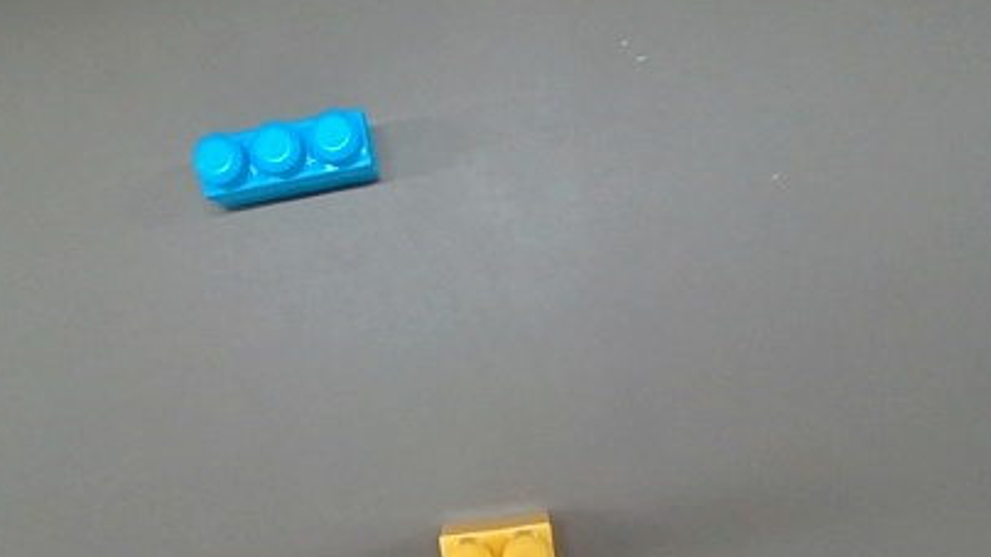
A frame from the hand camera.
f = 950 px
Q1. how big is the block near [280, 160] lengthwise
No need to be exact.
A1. 95 mm

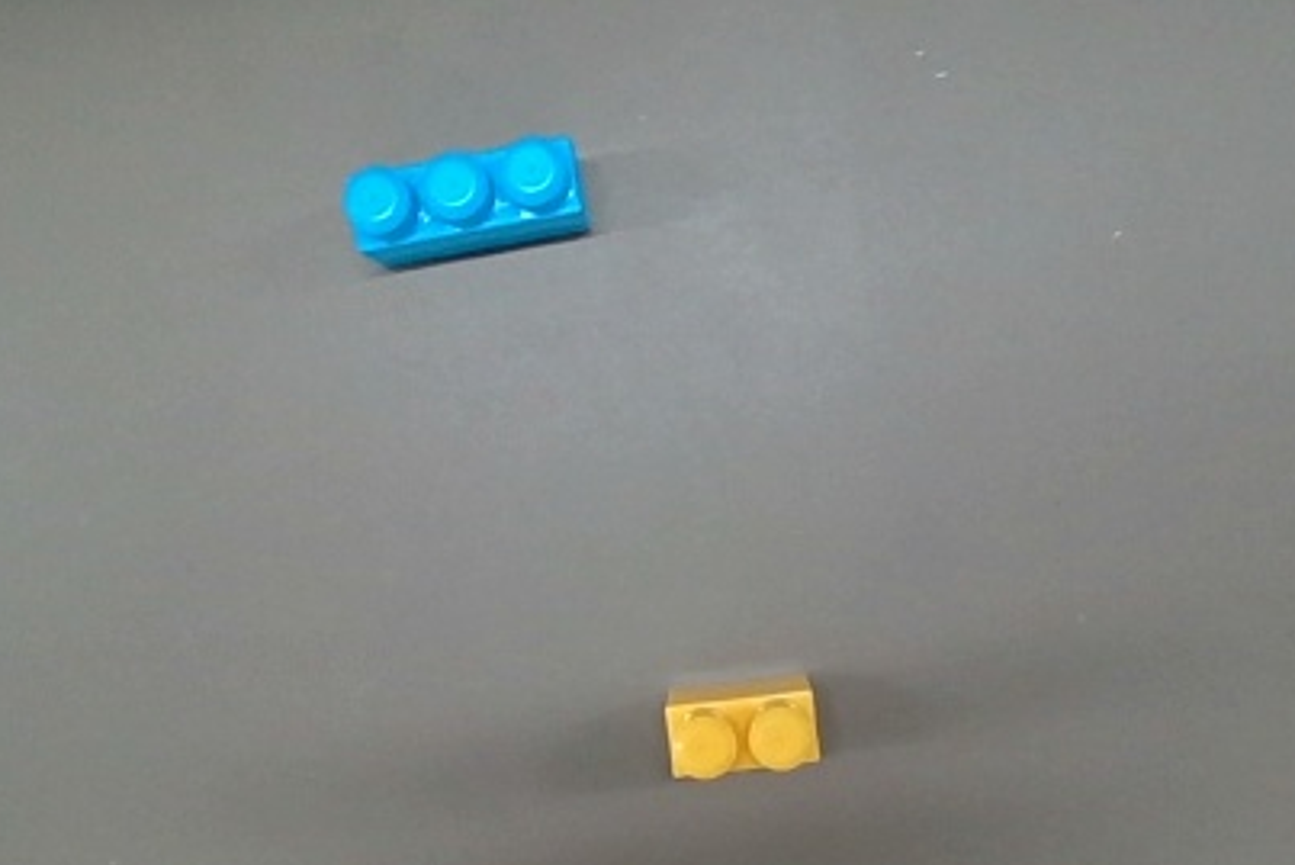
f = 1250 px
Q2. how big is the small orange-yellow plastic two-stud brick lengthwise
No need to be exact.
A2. 59 mm

